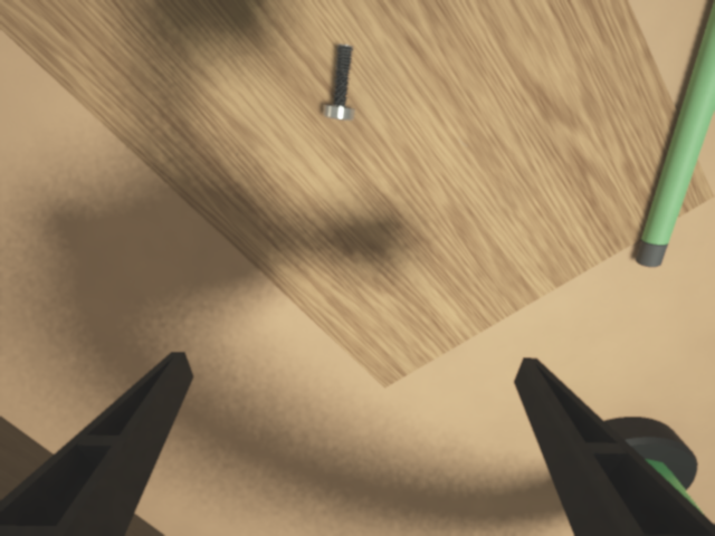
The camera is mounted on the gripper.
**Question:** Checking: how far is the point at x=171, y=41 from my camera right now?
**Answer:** 0.162 m

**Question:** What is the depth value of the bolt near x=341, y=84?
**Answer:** 0.158 m

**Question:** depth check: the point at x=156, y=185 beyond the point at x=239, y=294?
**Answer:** nope

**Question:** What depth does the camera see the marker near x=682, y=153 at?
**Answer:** 0.164 m

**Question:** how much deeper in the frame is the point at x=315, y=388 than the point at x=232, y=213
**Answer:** 0.058 m

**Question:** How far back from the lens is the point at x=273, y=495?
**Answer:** 0.320 m

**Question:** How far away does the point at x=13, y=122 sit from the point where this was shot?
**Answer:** 0.183 m

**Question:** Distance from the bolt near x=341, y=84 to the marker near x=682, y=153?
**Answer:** 0.165 m

